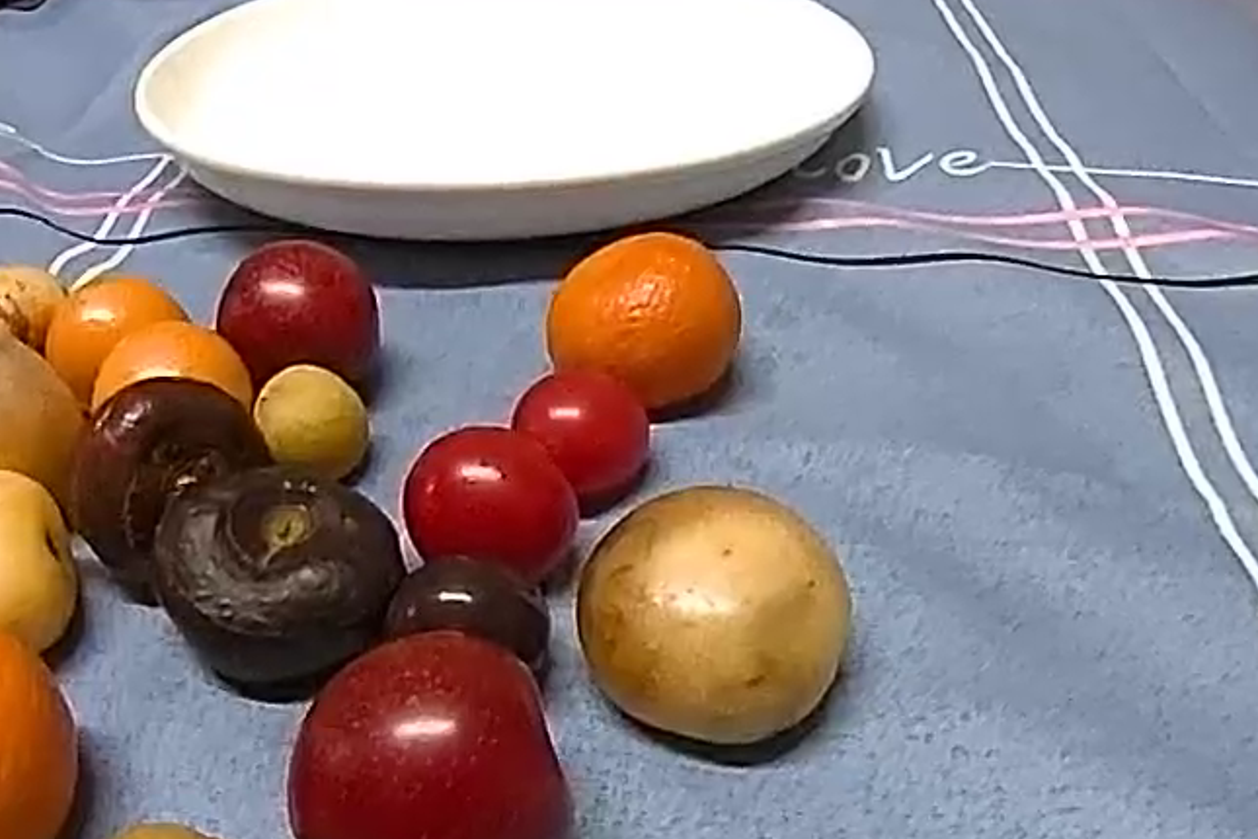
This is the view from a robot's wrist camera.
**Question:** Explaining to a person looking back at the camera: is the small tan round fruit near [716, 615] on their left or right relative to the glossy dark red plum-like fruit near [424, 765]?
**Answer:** Left

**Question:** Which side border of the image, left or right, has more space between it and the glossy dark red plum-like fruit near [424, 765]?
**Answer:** Right

